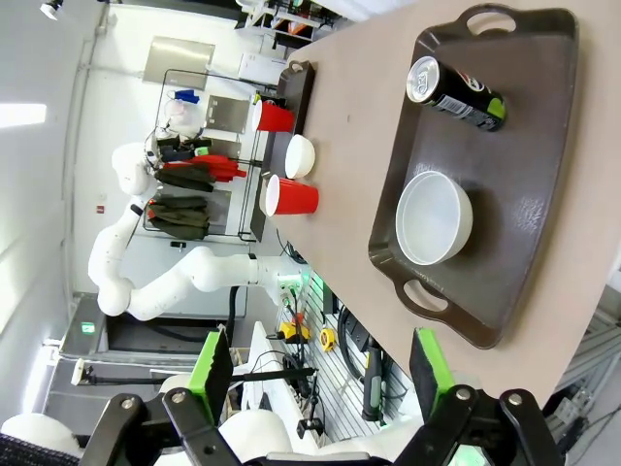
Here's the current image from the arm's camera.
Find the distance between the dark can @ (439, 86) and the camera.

30.7 centimetres

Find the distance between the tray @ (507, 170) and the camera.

35.4 centimetres

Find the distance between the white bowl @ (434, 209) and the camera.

44.4 centimetres

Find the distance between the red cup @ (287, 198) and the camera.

78.9 centimetres

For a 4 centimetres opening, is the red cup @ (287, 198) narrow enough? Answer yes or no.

no

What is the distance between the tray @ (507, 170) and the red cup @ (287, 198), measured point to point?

51.7 centimetres

